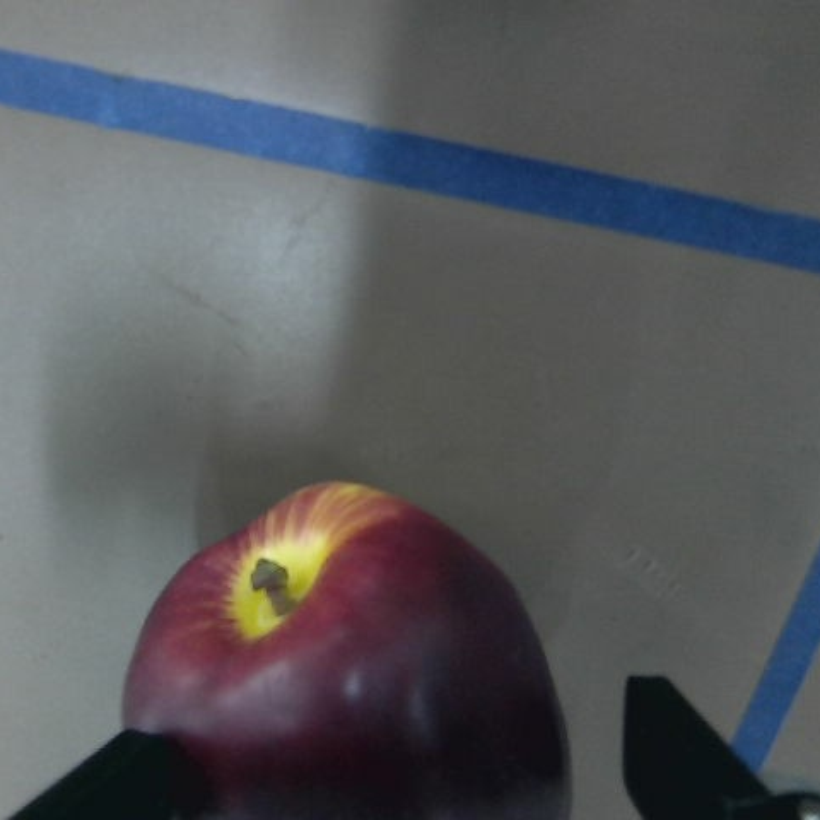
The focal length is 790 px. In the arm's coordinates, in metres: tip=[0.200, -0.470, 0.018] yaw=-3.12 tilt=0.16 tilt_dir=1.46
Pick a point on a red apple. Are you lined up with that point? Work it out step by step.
Red apple: pixel (340, 665)
Going straight down, the gripper lands at: (373, 630)
Gap right in the image ~ -0.007 m
Gap up in the image ~ 0.028 m (measured in the arm's xy plane; from this camera angle, the point appears below the landing spot)
Image right, in the arm's axes = (cos(yaw), sin(yaw)) = (cos(-3.12), sin(-3.12)) = (-1.000, -0.022)
Image up, in the arm's axes = (-sin(yaw), cos(yaw)) = (0.022, -1.000)
Move = gap right * image right + gap up * image up = -0.007 * (-1.000, -0.022) + 0.028 * (0.022, -1.000) = (0.008, -0.028) m
Goal = tip + move = (0.200, -0.470) + (0.008, -0.028) = (0.208, -0.498) m
Distance to move = sqrt(0.008**2 + (-0.028)**2) = 0.029 m
Lined up (within 0.02 m)? 0.029 >= 0.02, so no
